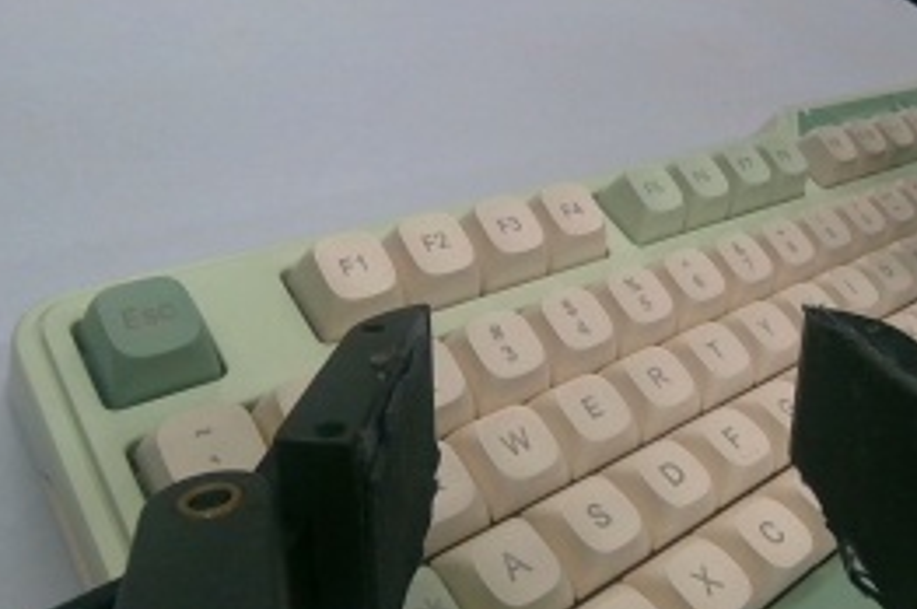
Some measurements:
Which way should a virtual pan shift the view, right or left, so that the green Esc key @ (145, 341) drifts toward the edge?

right

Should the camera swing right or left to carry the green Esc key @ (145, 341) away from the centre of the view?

right

